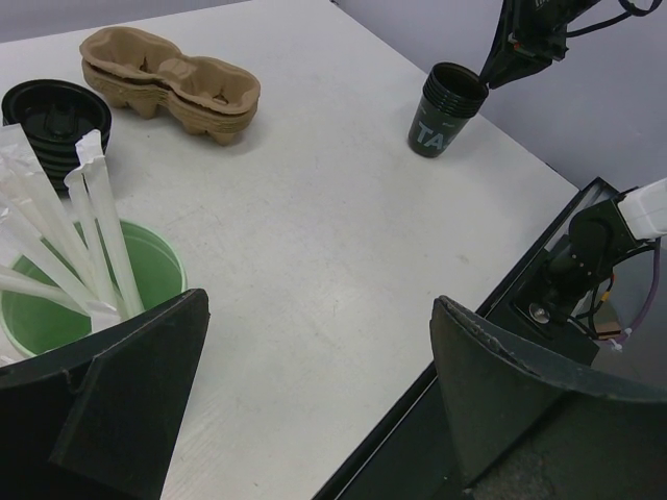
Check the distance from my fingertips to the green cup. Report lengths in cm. About 22.5 cm
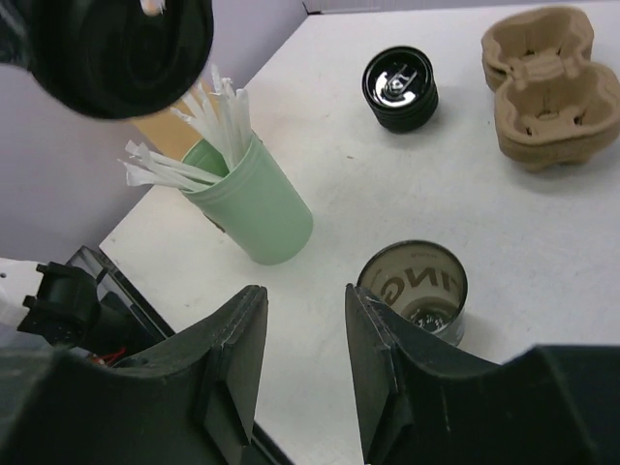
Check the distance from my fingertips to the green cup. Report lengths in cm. About 29.0 cm
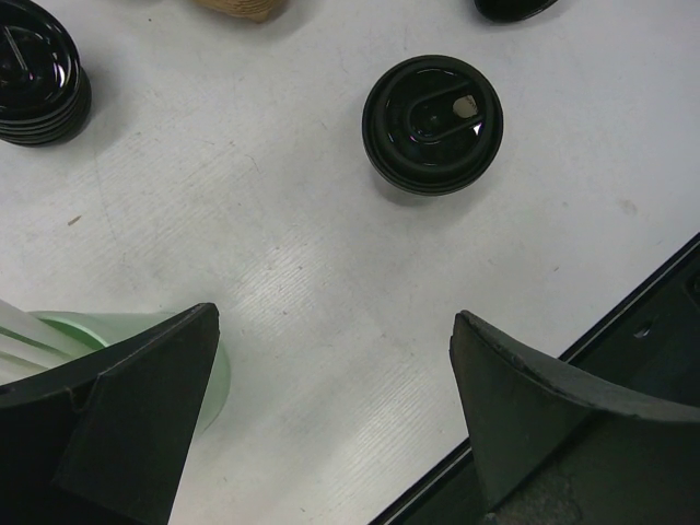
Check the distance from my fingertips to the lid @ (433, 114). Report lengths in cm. About 16.7 cm
